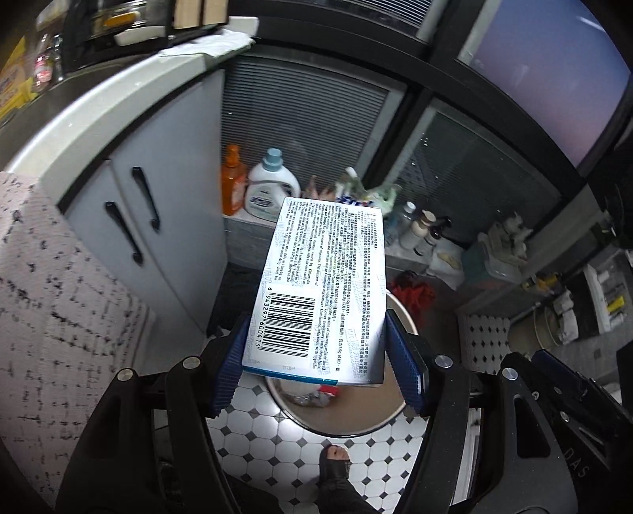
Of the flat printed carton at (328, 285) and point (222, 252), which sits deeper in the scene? point (222, 252)
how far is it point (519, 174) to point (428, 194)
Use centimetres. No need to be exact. 38 centimetres
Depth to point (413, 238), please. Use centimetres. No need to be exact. 85 centimetres
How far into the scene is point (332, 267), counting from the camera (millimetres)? 125 millimetres
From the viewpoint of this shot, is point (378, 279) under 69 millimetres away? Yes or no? no
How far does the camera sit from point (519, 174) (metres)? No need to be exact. 0.61 metres
